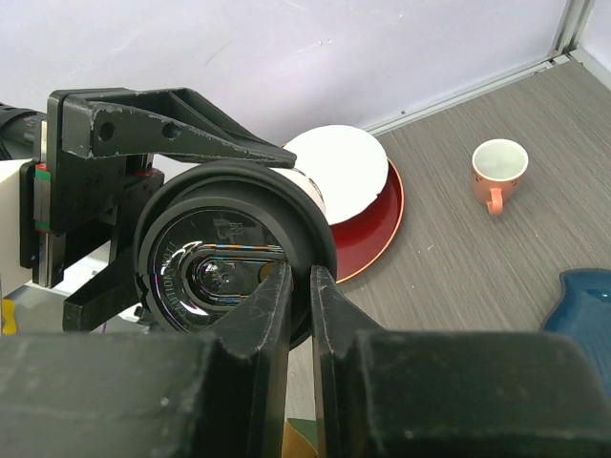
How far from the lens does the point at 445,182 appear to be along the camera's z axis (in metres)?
0.601

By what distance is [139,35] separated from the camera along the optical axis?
52.0 centimetres

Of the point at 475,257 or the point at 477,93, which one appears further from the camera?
the point at 477,93

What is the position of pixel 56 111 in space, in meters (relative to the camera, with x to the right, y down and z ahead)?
(-0.093, -0.044, 0.138)

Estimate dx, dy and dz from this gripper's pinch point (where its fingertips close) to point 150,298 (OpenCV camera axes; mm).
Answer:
(-60, 10, 0)

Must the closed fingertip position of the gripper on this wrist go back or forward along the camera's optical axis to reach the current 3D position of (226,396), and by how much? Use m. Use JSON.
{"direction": "back", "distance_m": 0.101}

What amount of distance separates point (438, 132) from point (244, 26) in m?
0.362

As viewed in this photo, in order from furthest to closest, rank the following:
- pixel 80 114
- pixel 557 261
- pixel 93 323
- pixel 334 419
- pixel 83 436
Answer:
1. pixel 557 261
2. pixel 93 323
3. pixel 80 114
4. pixel 334 419
5. pixel 83 436

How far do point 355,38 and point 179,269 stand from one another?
22.24 inches

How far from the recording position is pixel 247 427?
6.2 centimetres

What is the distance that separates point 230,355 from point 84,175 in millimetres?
153

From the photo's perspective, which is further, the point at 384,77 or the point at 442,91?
the point at 442,91

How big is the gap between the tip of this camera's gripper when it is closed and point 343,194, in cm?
47.6

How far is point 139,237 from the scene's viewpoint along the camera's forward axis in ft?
0.502

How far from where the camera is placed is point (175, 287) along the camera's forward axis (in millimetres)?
151

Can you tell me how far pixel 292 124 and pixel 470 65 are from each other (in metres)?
0.348

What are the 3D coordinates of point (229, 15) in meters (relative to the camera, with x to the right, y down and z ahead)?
(-0.109, -0.301, 0.525)

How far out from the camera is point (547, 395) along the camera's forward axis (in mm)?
30

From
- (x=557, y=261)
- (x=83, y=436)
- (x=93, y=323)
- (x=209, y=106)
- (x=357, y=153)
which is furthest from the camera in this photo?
(x=357, y=153)

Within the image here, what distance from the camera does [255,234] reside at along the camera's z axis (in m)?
0.144

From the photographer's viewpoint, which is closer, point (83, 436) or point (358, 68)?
point (83, 436)

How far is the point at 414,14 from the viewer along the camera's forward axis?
1.916 feet

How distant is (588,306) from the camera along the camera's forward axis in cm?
44.5

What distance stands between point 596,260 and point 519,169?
0.156 meters

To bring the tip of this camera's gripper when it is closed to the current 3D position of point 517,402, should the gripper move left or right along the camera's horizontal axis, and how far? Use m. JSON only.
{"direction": "right", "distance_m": 0.020}

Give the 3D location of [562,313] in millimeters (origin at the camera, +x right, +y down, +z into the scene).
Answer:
(308, 102, 446)

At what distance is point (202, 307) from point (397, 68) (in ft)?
2.074
